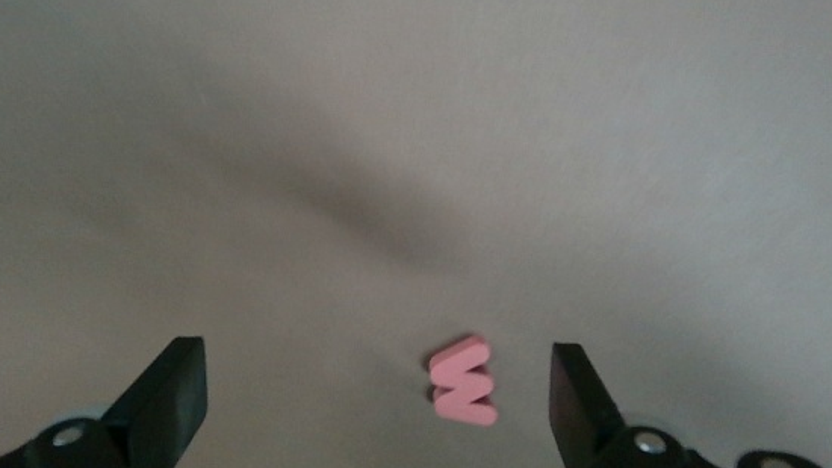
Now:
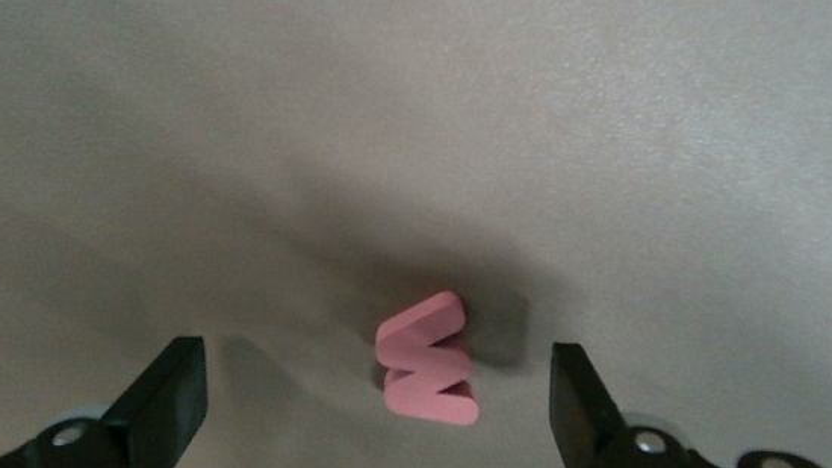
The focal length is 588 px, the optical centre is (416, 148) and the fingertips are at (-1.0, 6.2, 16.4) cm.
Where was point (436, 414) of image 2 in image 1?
[468, 418]
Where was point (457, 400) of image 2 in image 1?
[483, 408]
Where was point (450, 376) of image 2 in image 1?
[479, 391]
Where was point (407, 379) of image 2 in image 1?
[450, 394]
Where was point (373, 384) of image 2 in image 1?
[425, 398]
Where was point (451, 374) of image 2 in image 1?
[480, 390]
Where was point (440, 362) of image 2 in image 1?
[473, 381]
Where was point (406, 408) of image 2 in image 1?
[448, 414]
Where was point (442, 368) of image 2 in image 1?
[474, 386]
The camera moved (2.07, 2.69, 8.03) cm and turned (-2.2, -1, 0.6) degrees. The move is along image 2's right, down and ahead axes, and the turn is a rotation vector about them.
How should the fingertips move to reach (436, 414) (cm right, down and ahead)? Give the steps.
Same point in image 1: (468, 418)
Lens distortion: small
Corrected for the turn = (468, 418) rotated by (2.2, 1, -0.6) degrees = (480, 391)
Shift in x = 480 - 436 = 44 px
Pixels from centre = 480 - 416 = 64 px
Depth = (focal length × move right - pixels from centre × move ahead) / shift = (588 × 2.07 - 64 × 8.03) / 44 = (1217.16 - 513.92) / 44 = 703.24 / 44 = 16.0 cm
Right of the camera = (x - centre x) × depth / focal length = (436 - 416) × 16.0 / 588 = 0.5 cm
Down from the camera = (y - centre y) × depth / focal length = (414 - 148) × 16.0 / 588 = 7.2 cm
From the fingertips = (right, down, depth) - fingertips = (0.5, 7.2, 16.0) - (-1.0, 6.2, 16.4) = (1.5, 1.0, -0.4) cm
Between the fingers? maybe
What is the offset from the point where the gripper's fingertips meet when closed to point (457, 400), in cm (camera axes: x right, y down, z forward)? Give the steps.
Same point in image 1: (483, 408)
Lens distortion: small
Corrected for the turn = (483, 408) rotated by (2.2, 1, -0.6) degrees = (495, 381)
Shift in x = 495 - 457 = 38 px
Pixels from centre = 495 - 416 = 79 px
Depth = (focal length × move right - pixels from centre × move ahead) / shift = (588 × 2.07 - 79 × 8.03) / 38 = (1217.16 - 634.37) / 38 = 582.79 / 38 = 15.3 cm
Right of the camera = (x - centre x) × depth / focal length = (457 - 416) × 15.3 / 588 = 1.1 cm
Down from the camera = (y - centre y) × depth / focal length = (400 - 148) × 15.3 / 588 = 6.6 cm
From the fingertips = (right, down, depth) - fingertips = (1.1, 6.6, 15.3) - (-1.0, 6.2, 16.4) = (2.1, 0.4, -1.1) cm
Between the fingers? maybe
